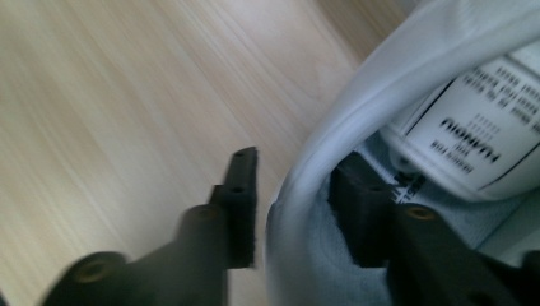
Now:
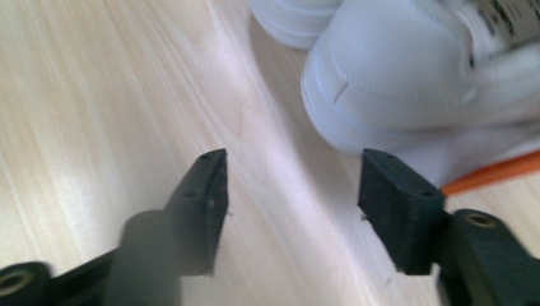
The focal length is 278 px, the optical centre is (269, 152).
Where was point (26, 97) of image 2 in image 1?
[72, 97]
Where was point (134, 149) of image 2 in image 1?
[203, 135]
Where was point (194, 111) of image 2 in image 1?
[260, 79]
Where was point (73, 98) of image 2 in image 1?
[122, 89]
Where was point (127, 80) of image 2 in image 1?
[176, 57]
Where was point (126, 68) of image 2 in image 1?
[171, 42]
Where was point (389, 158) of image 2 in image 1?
on the gripper
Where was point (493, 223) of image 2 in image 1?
on the gripper
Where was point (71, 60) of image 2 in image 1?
[108, 45]
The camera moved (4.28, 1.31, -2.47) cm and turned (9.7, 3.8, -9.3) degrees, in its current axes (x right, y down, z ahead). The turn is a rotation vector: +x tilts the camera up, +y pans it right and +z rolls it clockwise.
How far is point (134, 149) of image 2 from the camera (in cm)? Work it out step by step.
Same point in image 1: (203, 135)
Lens distortion: small
With the camera's turn undone = (203, 135) rotated by (-9.7, -3.8, 9.3) degrees = (183, 170)
Disparity in x = 183 − 134 = 49 px
Pixels from centre = 183 − 269 = -86 px
Depth = (focal length × move right − pixels from centre × move ahead) / disparity = (278 × 4.28 − (-86) × (-2.47)) / 49 = (1189.84 − 212.42) / 49 = 977.42 / 49 = 19.9 cm
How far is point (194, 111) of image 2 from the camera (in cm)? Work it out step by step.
Same point in image 1: (260, 79)
Lens distortion: small
With the camera's turn undone = (260, 79) rotated by (-9.7, -3.8, 9.3) degrees = (250, 125)
Disparity in x = 250 − 194 = 56 px
Pixels from centre = 250 − 269 = -19 px
Depth = (focal length × move right − pixels from centre × move ahead) / disparity = (278 × 4.28 − (-19) × (-2.47)) / 56 = (1189.84 − 46.93) / 56 = 1142.91 / 56 = 20.4 cm
